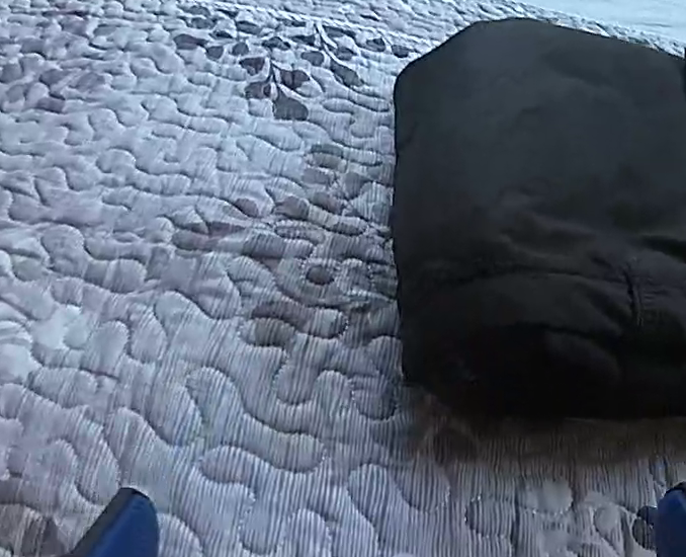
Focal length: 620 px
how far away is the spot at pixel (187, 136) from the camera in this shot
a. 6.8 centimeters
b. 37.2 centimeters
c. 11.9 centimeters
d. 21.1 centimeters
b
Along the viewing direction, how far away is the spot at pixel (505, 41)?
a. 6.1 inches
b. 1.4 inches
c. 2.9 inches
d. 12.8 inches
d
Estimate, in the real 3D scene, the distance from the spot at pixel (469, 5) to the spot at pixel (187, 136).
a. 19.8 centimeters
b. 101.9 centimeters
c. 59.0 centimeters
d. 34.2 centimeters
d
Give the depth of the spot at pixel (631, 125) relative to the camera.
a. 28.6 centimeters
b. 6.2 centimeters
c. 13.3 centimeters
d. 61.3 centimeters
a
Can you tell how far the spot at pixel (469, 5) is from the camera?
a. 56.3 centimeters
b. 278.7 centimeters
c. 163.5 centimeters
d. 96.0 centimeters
a
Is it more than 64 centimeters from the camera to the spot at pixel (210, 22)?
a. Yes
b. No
b
